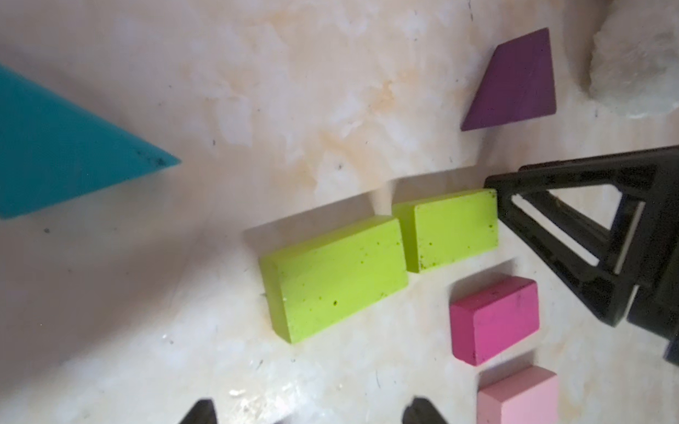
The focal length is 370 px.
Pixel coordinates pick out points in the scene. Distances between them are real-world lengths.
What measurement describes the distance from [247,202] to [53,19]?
0.077 meters

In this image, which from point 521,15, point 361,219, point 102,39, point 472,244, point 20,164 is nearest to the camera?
point 20,164

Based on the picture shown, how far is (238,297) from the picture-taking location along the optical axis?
13.4cm

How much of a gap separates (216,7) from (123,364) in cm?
11.6

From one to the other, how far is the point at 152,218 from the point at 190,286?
25 mm

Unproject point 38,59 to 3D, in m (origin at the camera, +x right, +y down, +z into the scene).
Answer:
(-0.085, -0.040, 0.097)

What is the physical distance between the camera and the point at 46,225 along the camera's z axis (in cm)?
10.0

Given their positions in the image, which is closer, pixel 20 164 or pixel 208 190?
pixel 20 164

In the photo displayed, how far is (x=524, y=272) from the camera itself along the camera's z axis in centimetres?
24.6

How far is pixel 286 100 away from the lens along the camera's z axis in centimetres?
14.3

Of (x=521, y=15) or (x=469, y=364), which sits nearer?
(x=469, y=364)

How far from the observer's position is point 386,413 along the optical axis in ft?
0.589

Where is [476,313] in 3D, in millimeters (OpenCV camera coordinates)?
(68, 48, 193)

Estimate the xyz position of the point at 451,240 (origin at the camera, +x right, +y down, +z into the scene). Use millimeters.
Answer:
(52, 13, 180)

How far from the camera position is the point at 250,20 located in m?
0.134

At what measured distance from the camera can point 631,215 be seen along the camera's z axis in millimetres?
158

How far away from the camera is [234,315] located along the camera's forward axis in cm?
13.4

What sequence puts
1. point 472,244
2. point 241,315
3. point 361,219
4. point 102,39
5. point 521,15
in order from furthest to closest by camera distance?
point 521,15, point 472,244, point 361,219, point 241,315, point 102,39

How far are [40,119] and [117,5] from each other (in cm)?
5.2

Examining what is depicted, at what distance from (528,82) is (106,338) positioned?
20.7 centimetres

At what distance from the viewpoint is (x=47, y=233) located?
0.100 m

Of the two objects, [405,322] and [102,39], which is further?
[405,322]

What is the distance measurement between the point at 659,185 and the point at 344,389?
0.475ft
